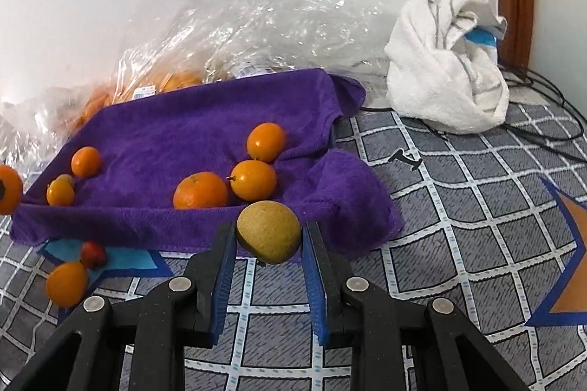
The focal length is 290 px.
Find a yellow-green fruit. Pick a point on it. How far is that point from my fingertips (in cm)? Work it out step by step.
Where the fingertips would meet: at (270, 236), depth ≈ 12.9 cm
Yellow-green fruit: at (269, 230), depth ≈ 10.9 cm
Forward = object depth − fingertip depth = 10.9 − 12.9 = -2.0 cm
Right of the fingertips ≈ -0.1 cm
Down from the fingertips ≈ -0.8 cm
Total distance = √(forward² + right² + down²) = √((-2.0)² + (-0.1)² + (-0.8)²) = 2.2 cm
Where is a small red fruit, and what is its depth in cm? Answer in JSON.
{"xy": [94, 257], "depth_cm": 18.6}
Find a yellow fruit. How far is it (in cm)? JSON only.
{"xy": [68, 280], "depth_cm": 16.1}
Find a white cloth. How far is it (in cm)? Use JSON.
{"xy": [444, 79], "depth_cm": 20.1}
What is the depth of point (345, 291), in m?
0.08
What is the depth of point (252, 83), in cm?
32.8
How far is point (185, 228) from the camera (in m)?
0.18
